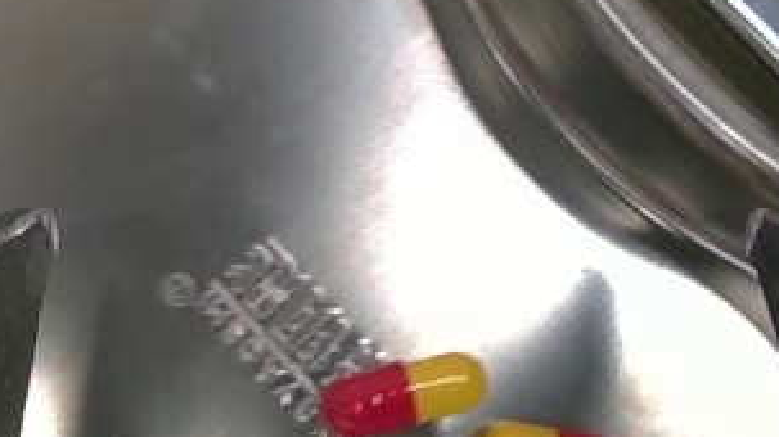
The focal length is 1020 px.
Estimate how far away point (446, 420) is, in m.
0.124
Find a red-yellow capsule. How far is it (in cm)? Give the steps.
Location: (397, 397)
Endpoints: (325, 414), (485, 374)
Size in pixels = sqrt((485 - 325)^2 + (414 - 374)^2) = 165 px
True size ≈ 2.0 cm
Depth = focal length * true size / size in pixels = 1020 * 2.0 / 165 = 12.4 cm
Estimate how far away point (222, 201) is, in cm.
13.1
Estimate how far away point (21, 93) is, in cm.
13.3
